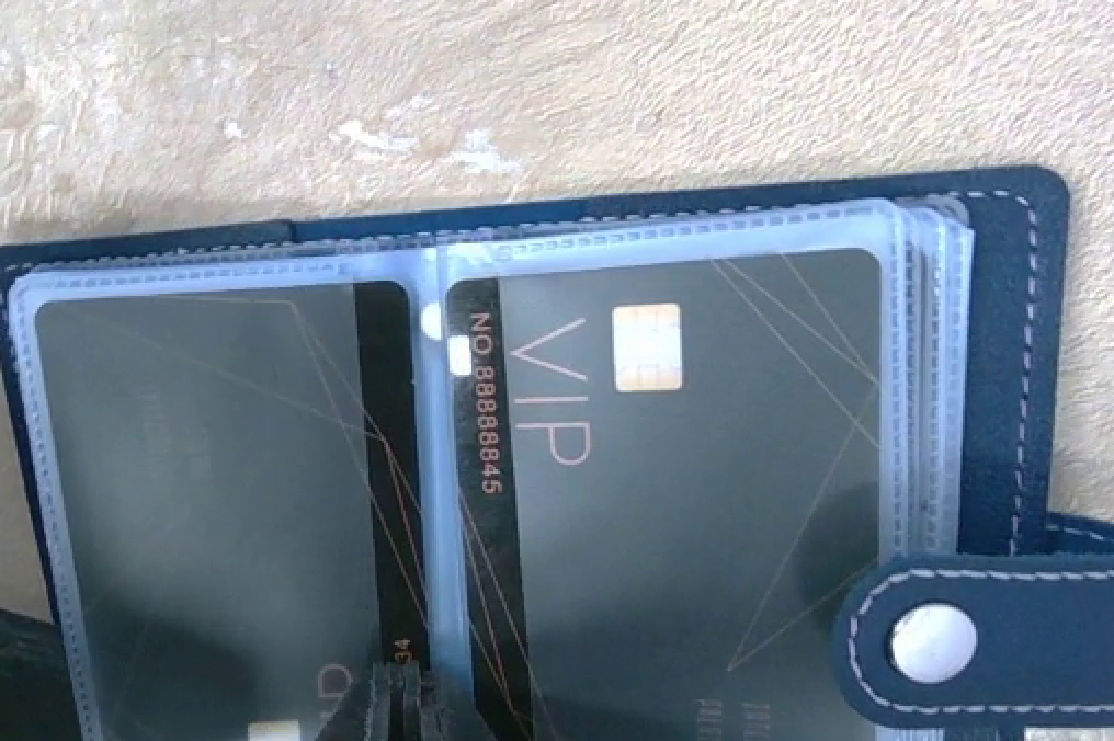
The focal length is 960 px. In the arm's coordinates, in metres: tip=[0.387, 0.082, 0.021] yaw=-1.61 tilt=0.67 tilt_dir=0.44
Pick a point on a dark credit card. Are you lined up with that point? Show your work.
Dark credit card: at (672, 391)
Going straight down, the gripper lands at: (408, 651)
Gap right in the picture ≈ 0.037 m
Gap up in the picture ≈ 0.042 m
Picture right, in the arm's axes = (cos(yaw), sin(yaw)) = (cos(-1.61), sin(-1.61)) = (-0.039, -0.999)
Picture up, in the arm's axes = (-sin(yaw), cos(yaw)) = (0.999, -0.039)
Move = gap right × picture right + gap up × picture up = 0.037 × (-0.039, -0.999) + 0.042 × (0.999, -0.039) = (0.041, -0.039) m
Target = tip + move = (0.387, 0.082) + (0.041, -0.039) = (0.428, 0.043) m
Length of the move = √(0.041² + (-0.039)²) = 0.057 m
Lined up (within 0.02 m)? 0.057 ≥ 0.02, so no
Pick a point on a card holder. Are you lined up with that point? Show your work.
Card holder: at (1051, 579)
Going straight down, the gripper lands at: (408, 651)
Gap right in the picture ≈ 0.080 m
Gap up in the picture ≈ 0.024 m
Picture right, in the arm's axes = (cos(yaw), sin(yaw)) = (cos(-1.61), sin(-1.61)) = (-0.039, -0.999)
Picture up, in the arm's axes = (-sin(yaw), cos(yaw)) = (0.999, -0.039)
Move = gap right × picture right + gap up × picture up = 0.080 × (-0.039, -0.999) + 0.024 × (0.999, -0.039) = (0.021, -0.081) m
Target = tip + move = (0.387, 0.082) + (0.021, -0.081) = (0.408, 0.001) m
Length of the move = √(0.021² + (-0.081)²) = 0.084 m
Lined up (within 0.02 m)? 0.084 ≥ 0.02, so no
